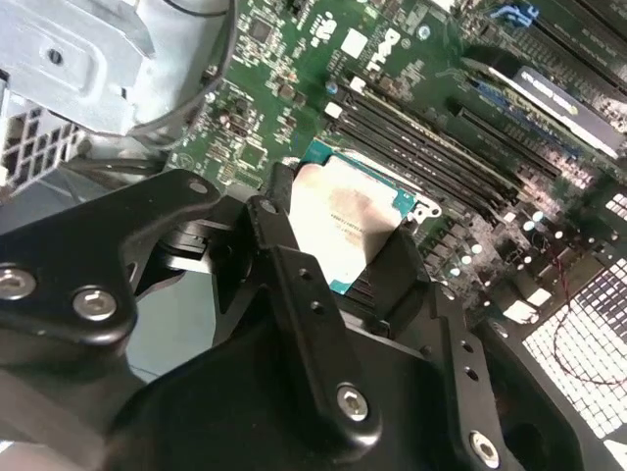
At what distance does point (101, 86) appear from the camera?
17.4 centimetres

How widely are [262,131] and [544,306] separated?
0.26m

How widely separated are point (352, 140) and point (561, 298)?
0.20m

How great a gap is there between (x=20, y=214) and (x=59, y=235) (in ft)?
0.75

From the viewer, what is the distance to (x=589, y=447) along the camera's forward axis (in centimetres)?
8.2

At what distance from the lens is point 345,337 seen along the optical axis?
75mm

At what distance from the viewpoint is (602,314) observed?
263mm

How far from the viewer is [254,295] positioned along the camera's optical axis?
0.300 feet

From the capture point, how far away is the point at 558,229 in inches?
11.82

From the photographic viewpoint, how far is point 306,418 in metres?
0.06

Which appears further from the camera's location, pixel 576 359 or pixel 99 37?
pixel 576 359

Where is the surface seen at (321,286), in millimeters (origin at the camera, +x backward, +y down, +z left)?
(-86, 12, -2)

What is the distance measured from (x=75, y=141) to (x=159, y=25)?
0.339ft

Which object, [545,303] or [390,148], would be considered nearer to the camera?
[390,148]

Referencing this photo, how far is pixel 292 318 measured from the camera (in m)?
0.07

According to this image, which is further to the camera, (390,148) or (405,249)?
(390,148)

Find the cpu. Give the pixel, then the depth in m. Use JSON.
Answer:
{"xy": [338, 221], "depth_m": 0.143}

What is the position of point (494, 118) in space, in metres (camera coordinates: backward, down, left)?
(-0.260, -0.078, -0.123)
